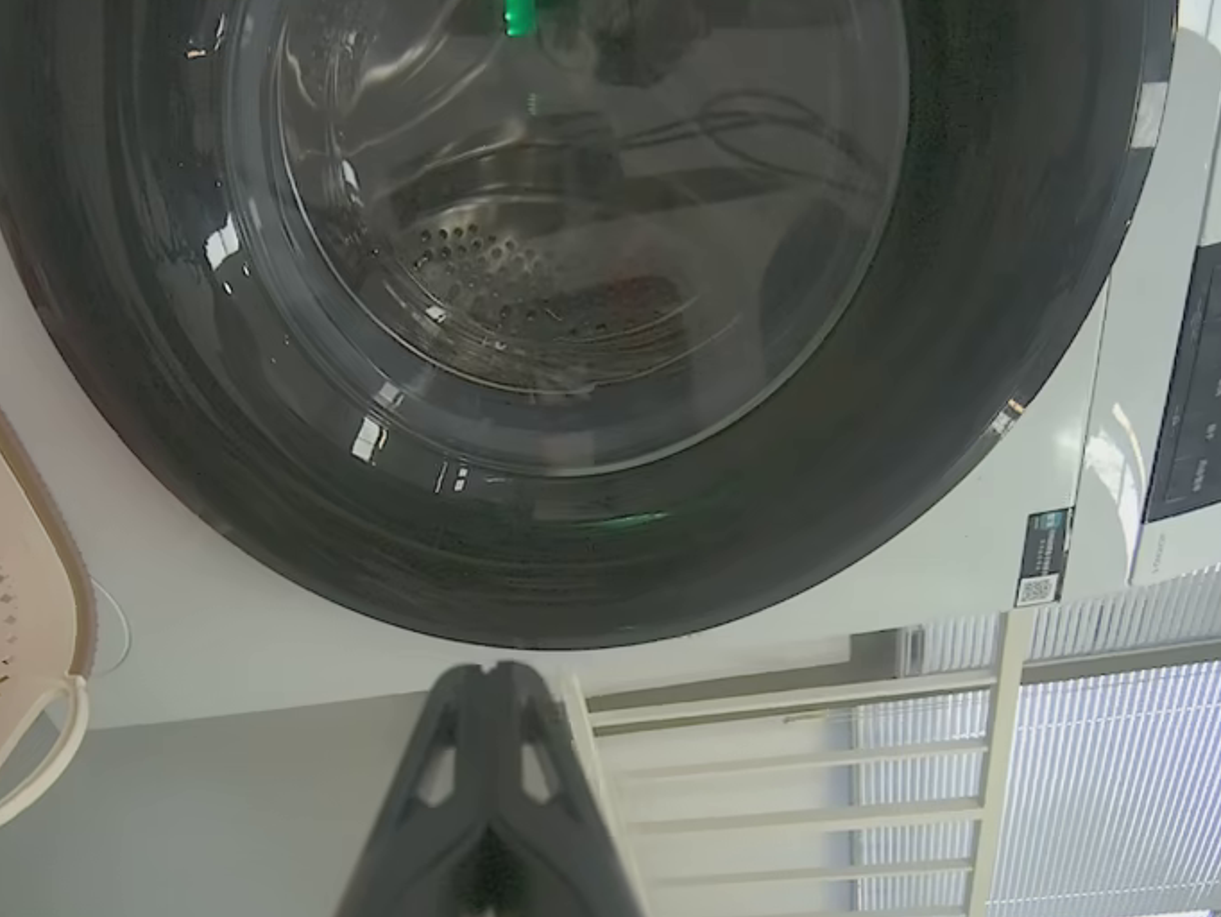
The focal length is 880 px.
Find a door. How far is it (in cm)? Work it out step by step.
Pixel: (949, 369)
Edge pixels: (25, 284), (1101, 284)
Size in pixels = 1101 − 25 = 1076 px
Physical size ≈ 45.3 cm
Depth = focal length × physical size ÷ size in pixels = 880 × 45.3 ÷ 1076 = 37.0 cm
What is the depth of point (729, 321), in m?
0.412
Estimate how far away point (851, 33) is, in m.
0.344
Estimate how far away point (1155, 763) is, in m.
1.662
